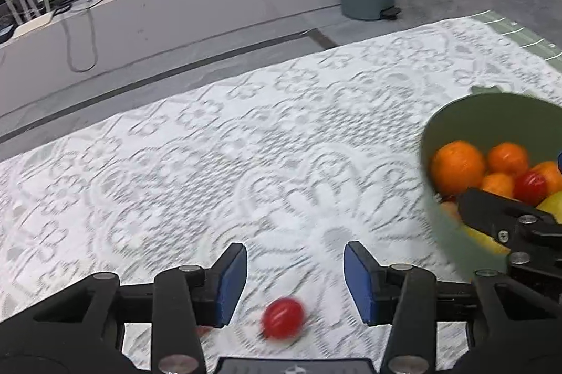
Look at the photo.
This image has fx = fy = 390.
the small red tomato located at [283, 318] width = 3.4 cm
distant one of the green bowl located at [524, 118], the small red tomato located at [283, 318] = the green bowl
the small red tomato located at [283, 318] / the green bowl located at [524, 118] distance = 28.8 cm
